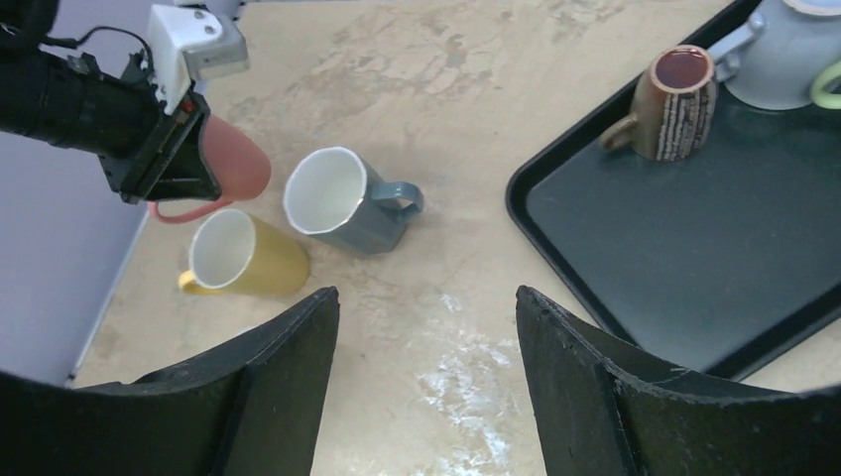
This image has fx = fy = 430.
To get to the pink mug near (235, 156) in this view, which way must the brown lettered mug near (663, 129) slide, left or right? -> left
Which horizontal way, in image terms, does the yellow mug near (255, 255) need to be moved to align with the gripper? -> right
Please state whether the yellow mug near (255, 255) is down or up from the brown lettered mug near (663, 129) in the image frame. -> down
